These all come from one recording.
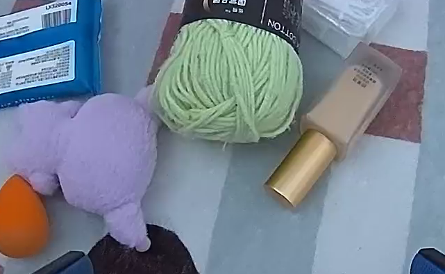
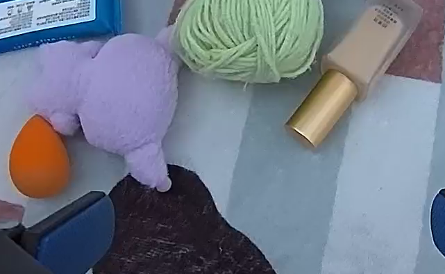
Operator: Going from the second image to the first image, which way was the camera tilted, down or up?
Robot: up
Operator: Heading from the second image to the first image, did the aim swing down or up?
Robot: up
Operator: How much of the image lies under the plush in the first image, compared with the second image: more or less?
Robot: less
